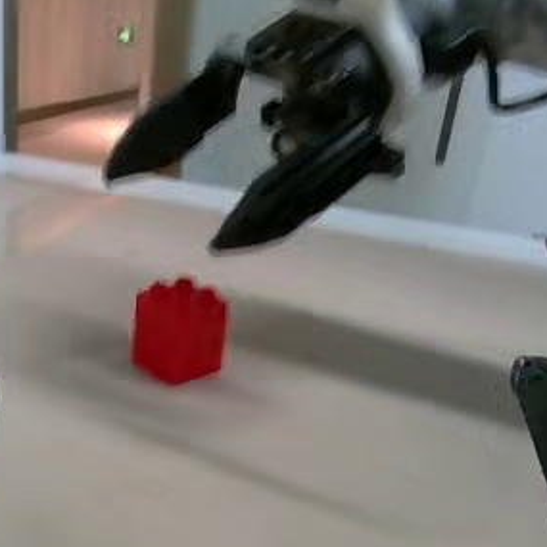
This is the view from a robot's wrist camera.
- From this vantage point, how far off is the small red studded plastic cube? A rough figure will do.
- Around 33 centimeters.
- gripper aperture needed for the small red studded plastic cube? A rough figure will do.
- Around 4 centimeters.
